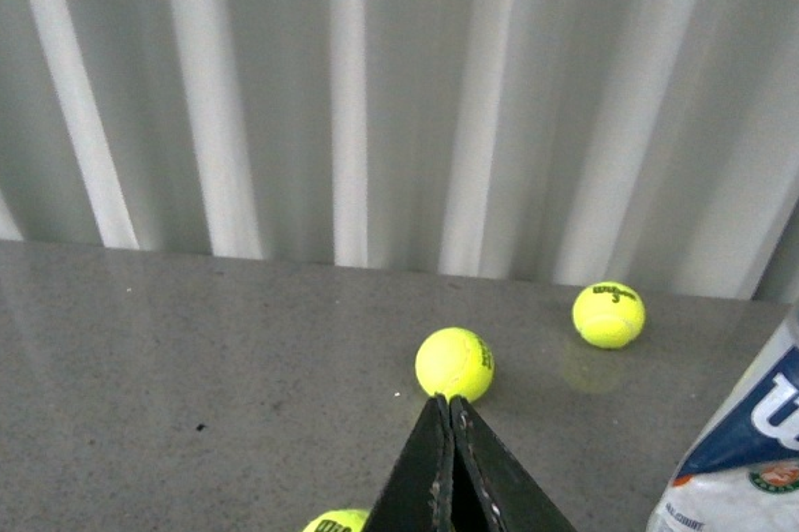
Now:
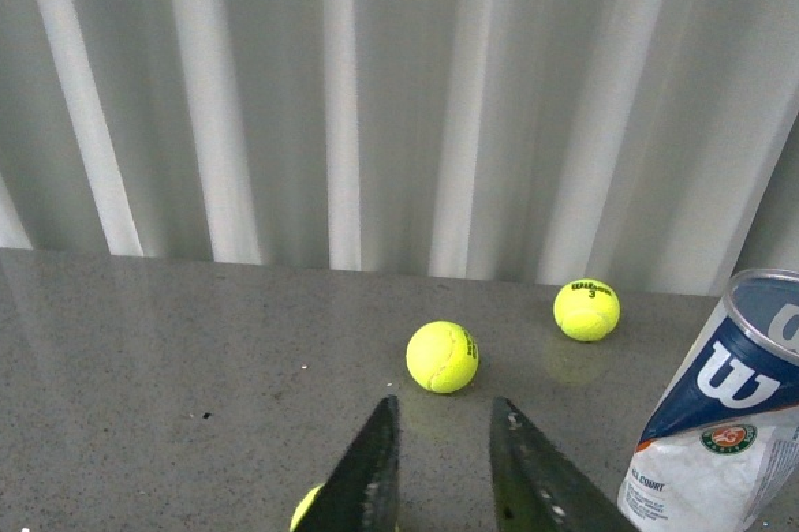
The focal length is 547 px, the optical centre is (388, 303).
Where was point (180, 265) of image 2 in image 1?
[178, 260]
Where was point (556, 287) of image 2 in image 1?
[575, 287]
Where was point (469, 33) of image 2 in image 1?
[487, 15]
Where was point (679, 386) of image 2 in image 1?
[729, 419]
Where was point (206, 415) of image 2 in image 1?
[200, 426]
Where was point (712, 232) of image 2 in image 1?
[742, 232]
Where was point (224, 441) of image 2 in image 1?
[219, 456]
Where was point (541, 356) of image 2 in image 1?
[558, 364]
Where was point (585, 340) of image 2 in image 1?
[606, 347]
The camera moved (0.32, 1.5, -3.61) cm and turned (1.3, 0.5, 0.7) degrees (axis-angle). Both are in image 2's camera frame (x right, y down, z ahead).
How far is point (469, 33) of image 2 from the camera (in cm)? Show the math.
Match in image 1: (487, 15)
Lens distortion: small
Corrected for the turn = (487, 15) rotated by (-1.3, -0.5, -0.7) degrees = (478, 30)
Shift in x = 478 - 469 = 9 px, too small to triangulate
Depth by eye ≈ 55.4 cm
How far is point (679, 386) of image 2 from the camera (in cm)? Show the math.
Match in image 1: (729, 419)
Lens distortion: small
Corrected for the turn = (729, 419) rotated by (-1.3, -0.5, -0.7) degrees = (726, 427)
Shift in x = 726 - 679 = 47 px
Pixels from centre = 726 - 388 = 338 px
Depth = (focal length × move right - pixels from centre × move ahead) / shift = (547 × 0.32 - 338 × (-3.61)) / 47 = (175.04 - (-1220.18)) / 47 = 1395.22 / 47 = 29.7 cm
